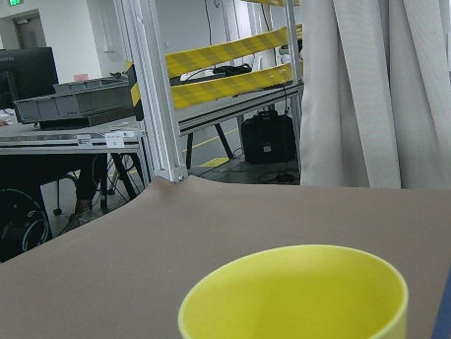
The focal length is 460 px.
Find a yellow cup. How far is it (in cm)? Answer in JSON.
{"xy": [300, 309], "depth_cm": 19.3}
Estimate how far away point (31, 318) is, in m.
0.334
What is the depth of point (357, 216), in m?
0.446
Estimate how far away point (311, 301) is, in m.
0.192
